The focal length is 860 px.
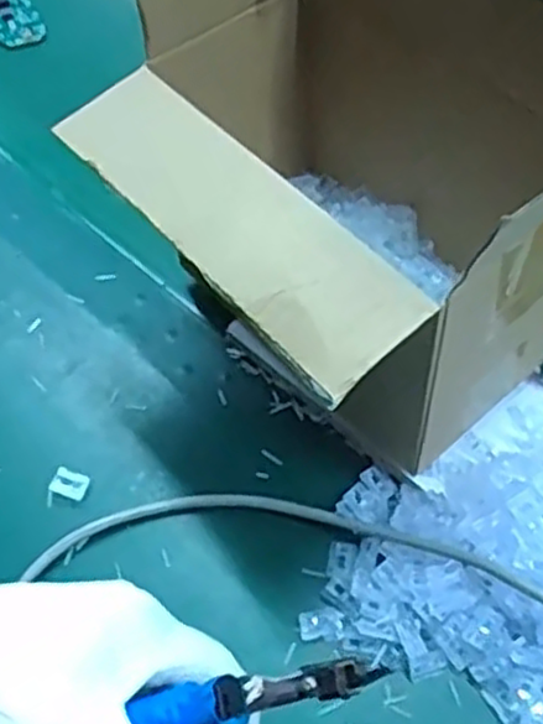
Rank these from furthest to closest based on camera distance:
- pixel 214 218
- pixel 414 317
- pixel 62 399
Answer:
pixel 62 399 → pixel 214 218 → pixel 414 317

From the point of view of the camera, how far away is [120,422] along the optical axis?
1.794 feet

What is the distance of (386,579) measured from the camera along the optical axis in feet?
1.570

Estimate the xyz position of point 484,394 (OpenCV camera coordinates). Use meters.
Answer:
(0.125, 0.019, 0.502)

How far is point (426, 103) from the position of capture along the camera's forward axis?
1.838 ft

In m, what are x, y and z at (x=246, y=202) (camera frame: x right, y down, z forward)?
(-0.012, -0.077, 0.414)

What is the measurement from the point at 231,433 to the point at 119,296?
0.132m

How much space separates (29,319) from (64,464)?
0.113 meters

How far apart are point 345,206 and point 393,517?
0.714 feet

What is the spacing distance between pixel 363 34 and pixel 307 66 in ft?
0.137

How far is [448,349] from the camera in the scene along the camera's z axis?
1.332 ft

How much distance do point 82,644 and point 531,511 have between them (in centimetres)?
24.7

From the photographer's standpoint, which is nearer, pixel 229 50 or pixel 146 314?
pixel 229 50

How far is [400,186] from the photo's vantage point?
60.7 centimetres

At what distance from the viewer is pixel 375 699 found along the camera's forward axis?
45.7 centimetres

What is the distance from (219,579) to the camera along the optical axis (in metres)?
0.492

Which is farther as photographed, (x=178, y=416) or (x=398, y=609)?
(x=178, y=416)

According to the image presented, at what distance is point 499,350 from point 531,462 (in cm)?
7.9

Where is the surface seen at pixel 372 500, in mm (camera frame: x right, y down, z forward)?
(61, 83, 513)

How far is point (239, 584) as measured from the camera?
1.612ft

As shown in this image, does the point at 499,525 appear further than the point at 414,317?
Yes

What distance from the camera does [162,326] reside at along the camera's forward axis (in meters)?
0.591

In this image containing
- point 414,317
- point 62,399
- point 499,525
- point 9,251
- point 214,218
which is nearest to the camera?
point 414,317
